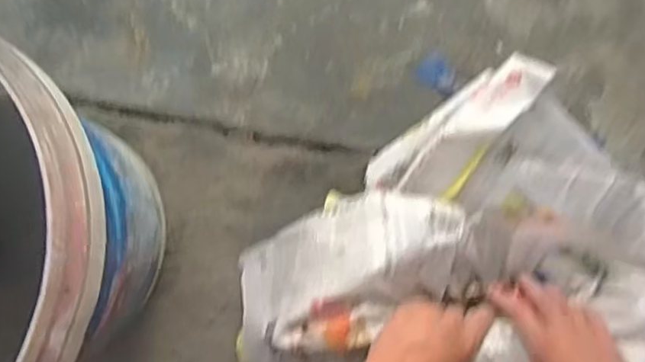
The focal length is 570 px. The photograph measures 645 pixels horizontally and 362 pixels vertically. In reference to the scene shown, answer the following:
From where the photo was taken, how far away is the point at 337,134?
68.5cm

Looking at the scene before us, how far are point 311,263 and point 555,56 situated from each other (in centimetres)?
39.2

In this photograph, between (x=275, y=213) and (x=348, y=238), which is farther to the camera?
(x=275, y=213)

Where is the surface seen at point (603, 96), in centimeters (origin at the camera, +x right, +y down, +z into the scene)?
(33.5, -10.4, 70.6)

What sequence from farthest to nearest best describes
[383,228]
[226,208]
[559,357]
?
[226,208]
[383,228]
[559,357]

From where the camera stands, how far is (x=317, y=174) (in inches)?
26.83

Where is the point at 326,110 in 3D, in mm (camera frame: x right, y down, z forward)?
(3, -86, 689)

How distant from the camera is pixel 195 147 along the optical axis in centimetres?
68.1

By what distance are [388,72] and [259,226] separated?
0.243m

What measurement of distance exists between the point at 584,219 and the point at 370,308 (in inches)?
10.60

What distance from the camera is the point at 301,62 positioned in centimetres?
69.3

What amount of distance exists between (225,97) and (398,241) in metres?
0.265

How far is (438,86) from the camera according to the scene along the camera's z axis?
0.701 meters

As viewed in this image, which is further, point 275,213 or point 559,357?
point 275,213

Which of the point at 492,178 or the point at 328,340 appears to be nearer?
the point at 328,340

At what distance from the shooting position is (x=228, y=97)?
26.85 inches

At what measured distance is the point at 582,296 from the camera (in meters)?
0.639

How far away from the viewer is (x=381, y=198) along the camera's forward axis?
2.088 ft

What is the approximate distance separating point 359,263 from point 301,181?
0.446 feet

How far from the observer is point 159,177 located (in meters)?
0.675

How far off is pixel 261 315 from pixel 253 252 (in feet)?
0.278

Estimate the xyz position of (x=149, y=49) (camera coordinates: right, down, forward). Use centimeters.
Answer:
(-21.4, -16.2, 68.2)

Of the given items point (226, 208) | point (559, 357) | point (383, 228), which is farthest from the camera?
point (226, 208)
